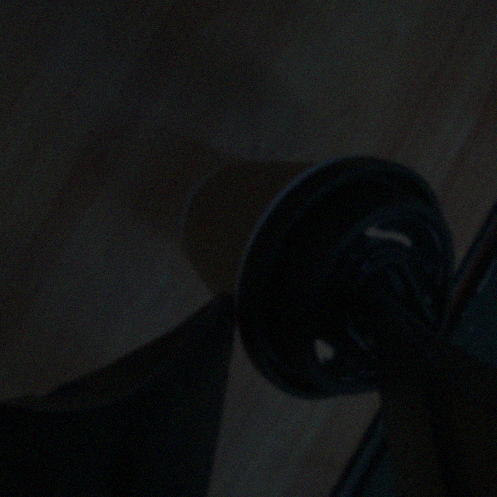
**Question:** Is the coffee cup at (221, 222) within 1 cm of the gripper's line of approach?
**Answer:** no

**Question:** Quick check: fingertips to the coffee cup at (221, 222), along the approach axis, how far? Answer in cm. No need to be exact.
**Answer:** 3 cm

